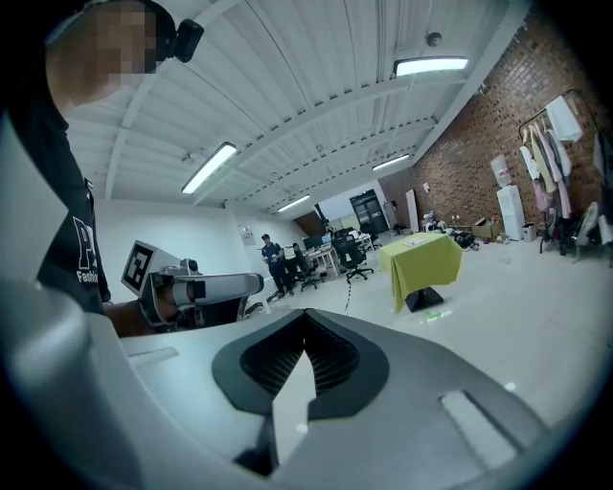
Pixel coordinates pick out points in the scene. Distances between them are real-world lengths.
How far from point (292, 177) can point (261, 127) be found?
1.775 metres

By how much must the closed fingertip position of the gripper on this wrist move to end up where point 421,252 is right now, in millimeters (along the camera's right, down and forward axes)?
(1085, 64, 1053)

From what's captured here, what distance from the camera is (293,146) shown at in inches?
98.41

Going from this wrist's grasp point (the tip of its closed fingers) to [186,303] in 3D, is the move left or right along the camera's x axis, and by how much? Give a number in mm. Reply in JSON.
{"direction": "left", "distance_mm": 127}

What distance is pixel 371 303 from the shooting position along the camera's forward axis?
1.890 meters

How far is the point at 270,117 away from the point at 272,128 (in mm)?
230

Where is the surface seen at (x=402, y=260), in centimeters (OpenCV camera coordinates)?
(89.8, 19.8, 122.0)

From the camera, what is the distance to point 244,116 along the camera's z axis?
147.1 cm

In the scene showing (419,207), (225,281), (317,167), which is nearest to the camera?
(225,281)

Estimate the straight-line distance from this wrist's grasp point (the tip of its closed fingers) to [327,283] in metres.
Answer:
3.596

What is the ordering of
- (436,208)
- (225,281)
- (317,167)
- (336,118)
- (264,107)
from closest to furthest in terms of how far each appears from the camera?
(225,281) → (264,107) → (336,118) → (317,167) → (436,208)

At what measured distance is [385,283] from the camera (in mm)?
2289

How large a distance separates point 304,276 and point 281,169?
259.6 centimetres

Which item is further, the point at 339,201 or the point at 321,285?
the point at 339,201

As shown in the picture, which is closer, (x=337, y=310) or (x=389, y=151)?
(x=337, y=310)

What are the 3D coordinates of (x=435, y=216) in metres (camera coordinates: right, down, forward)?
(4.381, -0.792, 4.002)

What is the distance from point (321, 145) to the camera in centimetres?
272.9

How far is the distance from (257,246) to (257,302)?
1530mm

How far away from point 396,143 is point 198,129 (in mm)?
4579

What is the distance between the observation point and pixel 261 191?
3.800 m

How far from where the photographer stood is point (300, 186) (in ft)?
14.837

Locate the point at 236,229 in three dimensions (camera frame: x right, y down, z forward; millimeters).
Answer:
(-1821, -272, 3487)

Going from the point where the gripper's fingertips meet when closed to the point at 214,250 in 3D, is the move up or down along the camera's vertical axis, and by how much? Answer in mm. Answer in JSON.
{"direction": "down", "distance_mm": 177}

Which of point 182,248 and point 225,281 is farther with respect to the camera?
point 182,248

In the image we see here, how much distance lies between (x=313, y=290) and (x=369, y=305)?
170.8 cm

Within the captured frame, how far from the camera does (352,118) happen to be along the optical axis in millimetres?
2082

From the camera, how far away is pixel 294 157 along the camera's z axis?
2.849 m
